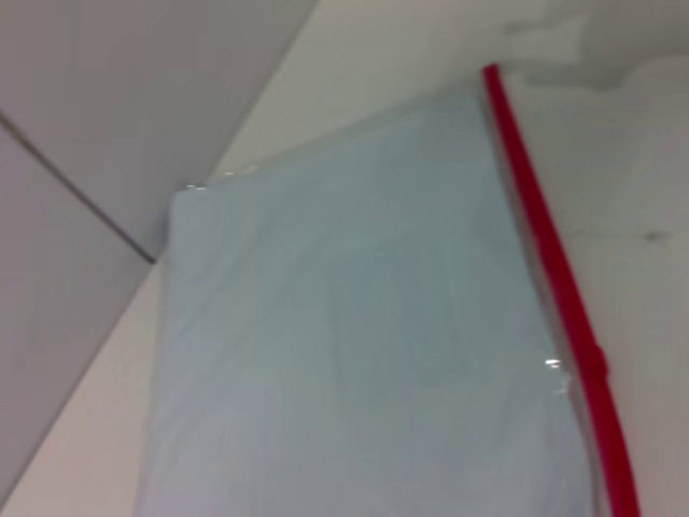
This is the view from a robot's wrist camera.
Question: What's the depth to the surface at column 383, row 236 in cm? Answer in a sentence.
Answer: I'd say 37.9 centimetres.

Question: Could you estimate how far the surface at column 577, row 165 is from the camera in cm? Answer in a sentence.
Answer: It's about 35.0 centimetres away.

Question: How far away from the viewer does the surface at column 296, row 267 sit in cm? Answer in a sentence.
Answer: The camera is 39.4 centimetres from the surface at column 296, row 267.

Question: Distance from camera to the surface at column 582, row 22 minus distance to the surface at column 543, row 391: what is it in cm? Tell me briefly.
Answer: 13.0 centimetres farther.

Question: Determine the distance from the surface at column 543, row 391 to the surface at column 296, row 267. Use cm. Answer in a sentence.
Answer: They're about 16.6 centimetres apart.

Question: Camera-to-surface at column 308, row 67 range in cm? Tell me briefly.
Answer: 52.1 centimetres.

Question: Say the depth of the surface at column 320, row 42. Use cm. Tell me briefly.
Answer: 53.6 centimetres, roughly.

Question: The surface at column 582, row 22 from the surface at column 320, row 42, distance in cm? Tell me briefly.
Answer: Close to 20.9 centimetres.

